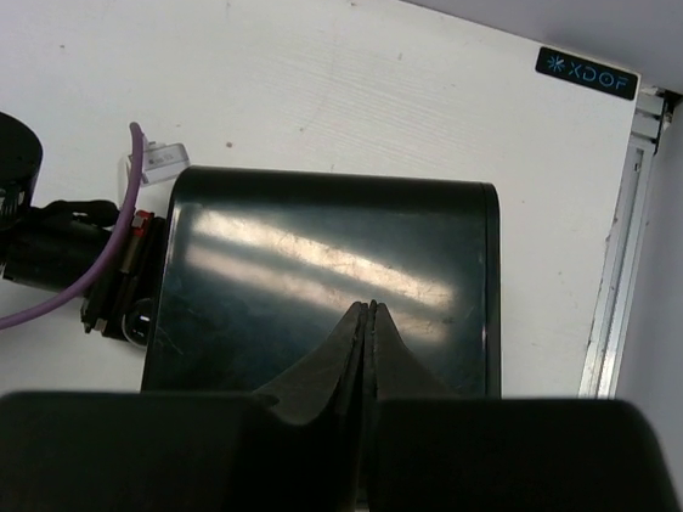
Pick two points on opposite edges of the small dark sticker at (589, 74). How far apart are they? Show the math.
Real size ≈ 11.1 cm
Opposite edges: (537, 58), (637, 89)
Size in the image = √((637 − 537)² + (89 − 58)²) = 105 px
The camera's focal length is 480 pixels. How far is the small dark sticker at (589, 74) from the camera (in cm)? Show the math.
Depth = focal length × real size ÷ size in the image = 480 × 11.1 ÷ 105 = 50.7 cm
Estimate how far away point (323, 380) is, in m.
0.09
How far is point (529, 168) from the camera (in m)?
0.48
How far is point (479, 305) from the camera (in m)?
0.26
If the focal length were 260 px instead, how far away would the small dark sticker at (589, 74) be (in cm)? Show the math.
Depth = focal length × real size ÷ size in the image = 260 × 11.1 ÷ 105 = 27.5 cm
